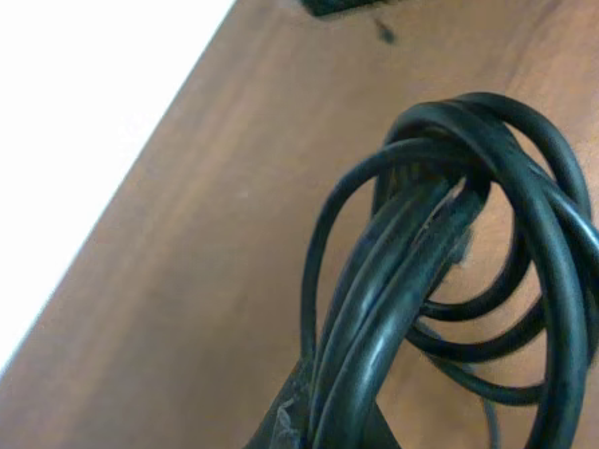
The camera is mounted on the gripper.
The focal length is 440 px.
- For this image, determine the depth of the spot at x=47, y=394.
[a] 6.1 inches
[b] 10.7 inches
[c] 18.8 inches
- [c] 18.8 inches
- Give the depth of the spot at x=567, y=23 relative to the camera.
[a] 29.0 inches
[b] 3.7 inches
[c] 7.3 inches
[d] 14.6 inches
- [d] 14.6 inches
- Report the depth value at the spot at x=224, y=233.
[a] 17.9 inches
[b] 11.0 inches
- [a] 17.9 inches
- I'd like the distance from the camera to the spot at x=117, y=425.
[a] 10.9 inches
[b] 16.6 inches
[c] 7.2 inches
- [b] 16.6 inches
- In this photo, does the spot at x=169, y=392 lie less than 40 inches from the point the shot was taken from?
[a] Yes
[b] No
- [a] Yes
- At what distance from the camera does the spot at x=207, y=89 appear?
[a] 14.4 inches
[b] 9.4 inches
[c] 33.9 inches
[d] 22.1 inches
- [d] 22.1 inches
